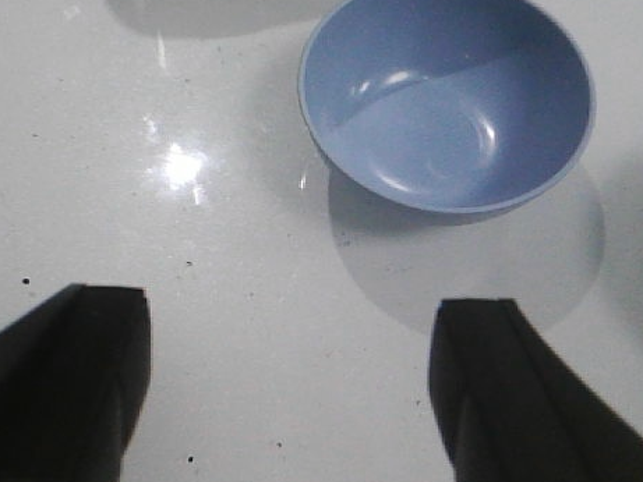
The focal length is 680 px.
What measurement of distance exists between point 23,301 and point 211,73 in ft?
0.509

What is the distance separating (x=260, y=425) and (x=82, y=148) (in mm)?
170

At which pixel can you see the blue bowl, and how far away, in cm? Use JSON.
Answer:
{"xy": [447, 89], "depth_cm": 36.6}

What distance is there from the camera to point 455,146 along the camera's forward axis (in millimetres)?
357

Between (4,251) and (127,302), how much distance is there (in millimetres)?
258

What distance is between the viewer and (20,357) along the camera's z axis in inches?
3.42

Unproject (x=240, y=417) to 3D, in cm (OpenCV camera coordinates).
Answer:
(-3.5, 7.6, 30.6)

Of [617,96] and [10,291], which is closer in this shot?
[10,291]

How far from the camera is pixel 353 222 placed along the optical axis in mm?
343

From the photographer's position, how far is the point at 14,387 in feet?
0.274

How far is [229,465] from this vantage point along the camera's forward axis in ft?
0.980

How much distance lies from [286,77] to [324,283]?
0.123 meters

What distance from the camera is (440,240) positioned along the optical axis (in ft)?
1.114

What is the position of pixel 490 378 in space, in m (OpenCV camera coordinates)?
(0.022, 0.018, 0.093)

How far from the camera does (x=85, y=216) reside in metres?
0.341

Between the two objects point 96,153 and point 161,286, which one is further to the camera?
point 96,153

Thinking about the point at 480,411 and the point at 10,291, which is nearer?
the point at 480,411

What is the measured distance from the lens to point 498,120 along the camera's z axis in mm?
357
